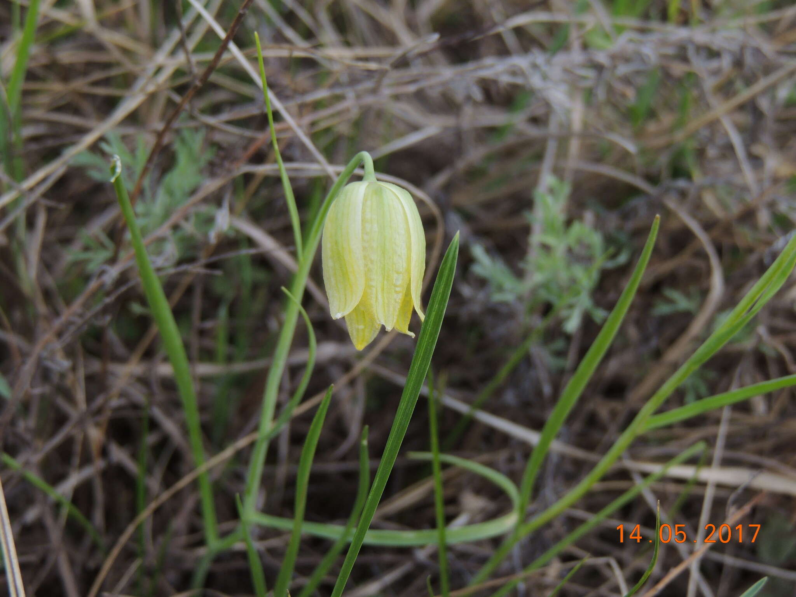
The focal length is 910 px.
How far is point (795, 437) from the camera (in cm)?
23.0
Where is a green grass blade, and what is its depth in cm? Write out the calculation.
Position in the image: (171, 346)
Edges: (117, 155), (216, 537)
Size in the image = √((216 − 117)² + (537 − 155)²) = 395 px
Actual size ≈ 7.4 cm
Distance from the camera = focal length × actual size / size in the image = 910 × 7.4 / 395 = 17.0 cm
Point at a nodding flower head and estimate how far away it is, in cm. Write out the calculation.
Position in the image: (373, 259)
Edges: (373, 180), (373, 337)
Size in the image = 337 − 180 = 157 px
Actual size ≈ 2.8 cm
Distance from the camera = focal length × actual size / size in the image = 910 × 2.8 / 157 = 16.2 cm
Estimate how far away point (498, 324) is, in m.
0.25
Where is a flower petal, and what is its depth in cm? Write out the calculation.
Position in the image: (384, 252)
Edges: (379, 184), (388, 330)
Size in the image = √((388 − 379)² + (330 − 184)²) = 146 px
Actual size ≈ 2.6 cm
Distance from the camera = focal length × actual size / size in the image = 910 × 2.6 / 146 = 16.2 cm
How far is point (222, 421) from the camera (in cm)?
23.8
